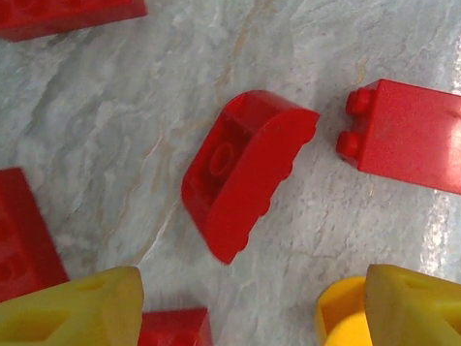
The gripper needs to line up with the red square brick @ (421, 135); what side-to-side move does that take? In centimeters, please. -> right 5.5 cm
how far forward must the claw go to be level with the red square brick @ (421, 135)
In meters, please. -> 0.045 m
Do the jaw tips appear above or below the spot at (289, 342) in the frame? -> above
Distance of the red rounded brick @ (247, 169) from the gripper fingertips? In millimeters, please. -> 43 mm
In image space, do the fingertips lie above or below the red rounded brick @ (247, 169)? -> below
